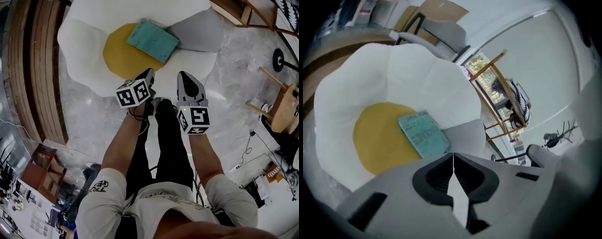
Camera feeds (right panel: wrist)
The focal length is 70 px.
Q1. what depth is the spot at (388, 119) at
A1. The camera sees the spot at (388, 119) at a depth of 0.257 m.

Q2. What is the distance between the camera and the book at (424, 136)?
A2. The range from the camera to the book at (424, 136) is 0.329 m.

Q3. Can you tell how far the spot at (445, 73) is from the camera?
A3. Seen from the camera, the spot at (445, 73) lies at a depth of 0.374 m.

